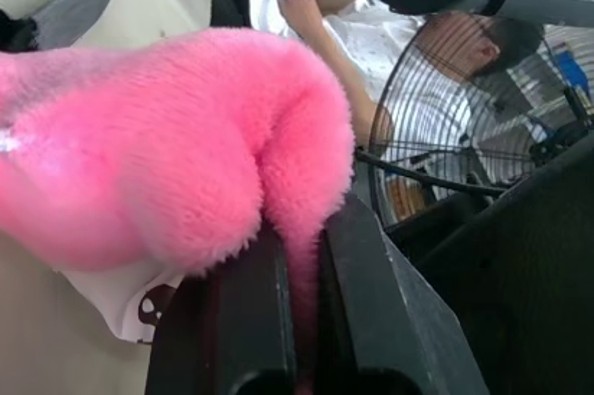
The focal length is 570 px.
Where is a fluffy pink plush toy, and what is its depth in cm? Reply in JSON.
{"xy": [157, 152], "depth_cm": 6.9}
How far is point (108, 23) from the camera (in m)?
0.222
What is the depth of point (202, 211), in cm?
6.7
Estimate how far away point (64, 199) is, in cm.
7.5
